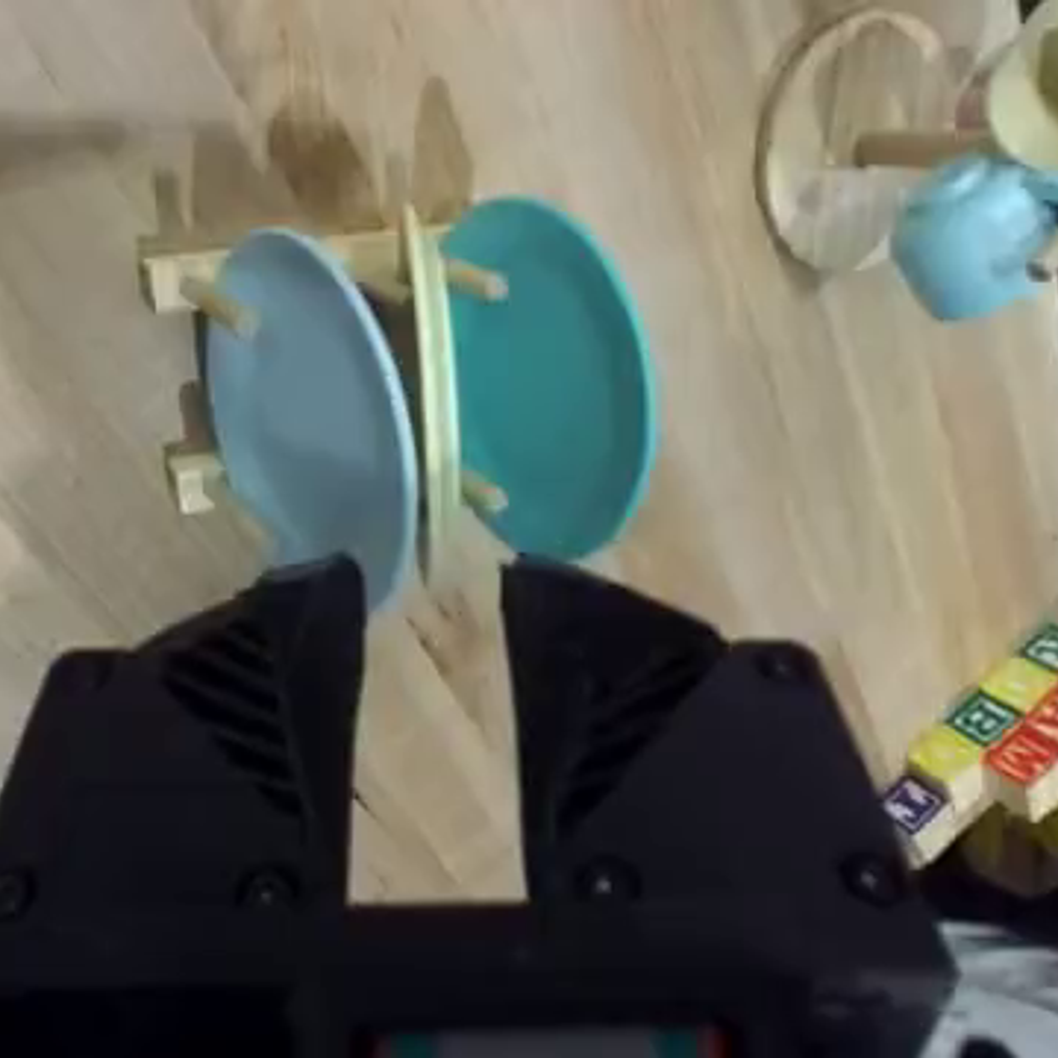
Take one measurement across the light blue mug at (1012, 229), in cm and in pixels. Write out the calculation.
Actual size: about 4.5 cm
Opposite edges: (981, 156), (1036, 286)
Size in the image = sqrt((1036 - 981)^2 + (286 - 156)^2) = 141 px
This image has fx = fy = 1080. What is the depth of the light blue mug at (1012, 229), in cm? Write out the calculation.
Distance from the camera = focal length * actual size / size in the image = 1080 * 4.5 / 141 = 34.5 cm
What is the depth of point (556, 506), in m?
0.334
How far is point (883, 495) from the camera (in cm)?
52.4
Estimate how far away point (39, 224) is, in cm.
32.3
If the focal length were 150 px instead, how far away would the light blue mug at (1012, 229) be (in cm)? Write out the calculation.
Distance from the camera = focal length * actual size / size in the image = 150 * 4.5 / 141 = 4.8 cm
